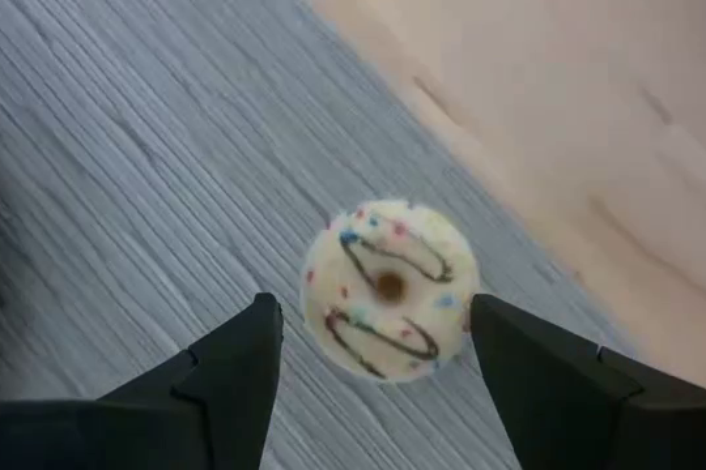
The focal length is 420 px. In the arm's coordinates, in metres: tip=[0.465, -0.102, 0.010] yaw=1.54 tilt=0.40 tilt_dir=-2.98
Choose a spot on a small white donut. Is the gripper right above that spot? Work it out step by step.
Small white donut: pixel (390, 287)
Spot straight below the gripper: (378, 307)
Offset right in the image ≈ 0.004 m
Offset up in the image ≈ 0.006 m
Image right, in the arm's axes = (cos(yaw), sin(yaw)) = (cos(1.54), sin(1.54)) = (0.031, 1.000)
Image up, in the arm's axes = (-sin(yaw), cos(yaw)) = (-1.000, 0.031)
Move = offset right * image right + offset up * image up = 0.004 * (0.031, 1.000) + 0.006 * (-1.000, 0.031) = (-0.006, 0.004) m
Goal = tip + move = (0.465, -0.102) + (-0.006, 0.004) = (0.459, -0.098) m
Length of the move = sqrt((-0.006)^2 + 0.004^2) = 0.007 m
Lined up (within 0.02 m)? 0.007 < 0.02, so yes
